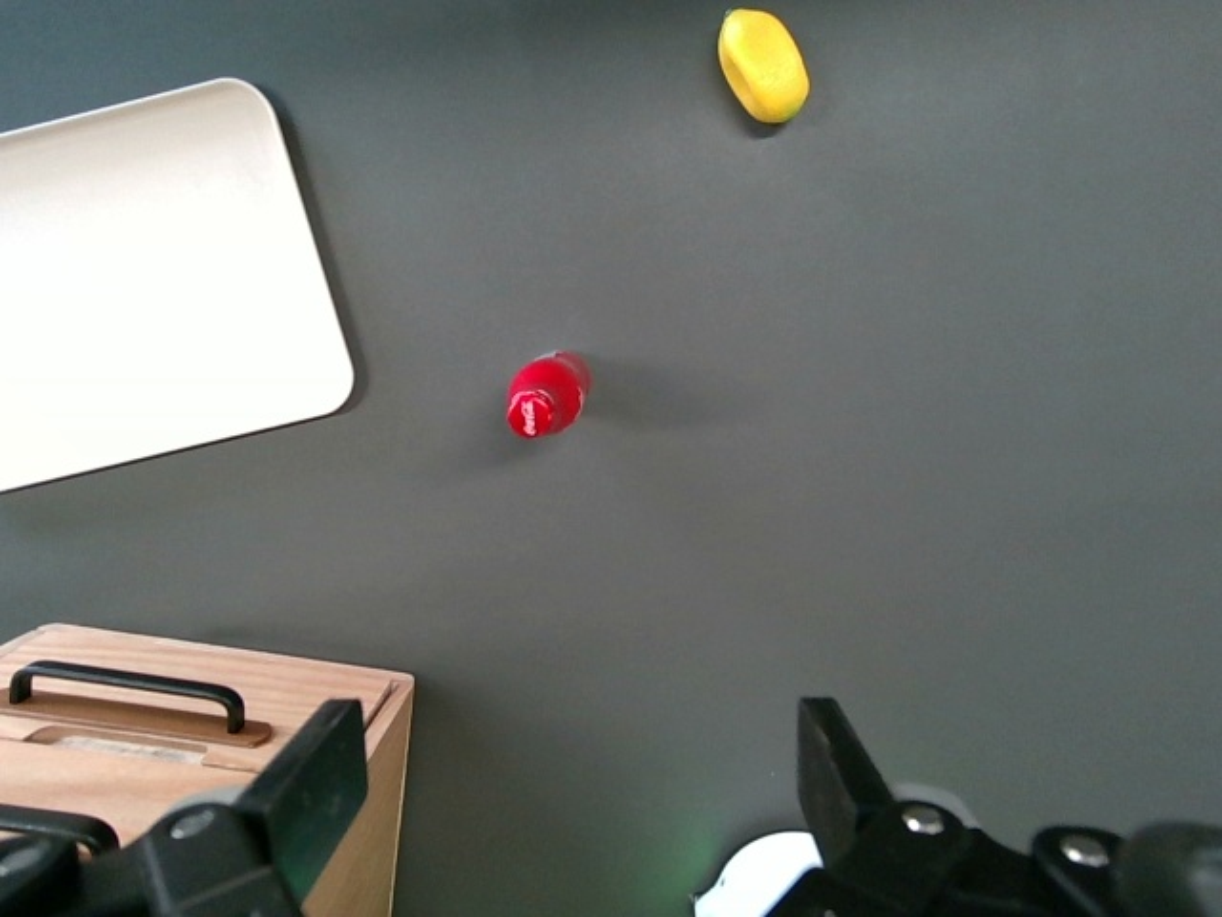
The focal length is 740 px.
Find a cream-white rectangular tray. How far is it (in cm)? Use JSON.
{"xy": [172, 323], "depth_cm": 59.1}
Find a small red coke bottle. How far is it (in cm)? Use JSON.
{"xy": [548, 390], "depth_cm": 45.4}
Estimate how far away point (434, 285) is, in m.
0.59
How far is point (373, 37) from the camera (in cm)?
55.3
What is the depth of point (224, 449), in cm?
61.6
